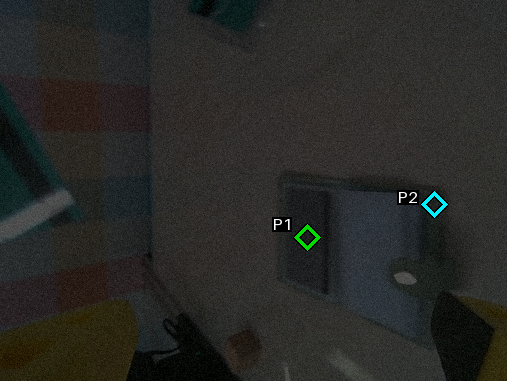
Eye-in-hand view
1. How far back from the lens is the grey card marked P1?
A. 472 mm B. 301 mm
B. 301 mm
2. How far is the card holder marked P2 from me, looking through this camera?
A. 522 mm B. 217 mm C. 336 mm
B. 217 mm
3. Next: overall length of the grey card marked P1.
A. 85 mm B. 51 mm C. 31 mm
A. 85 mm
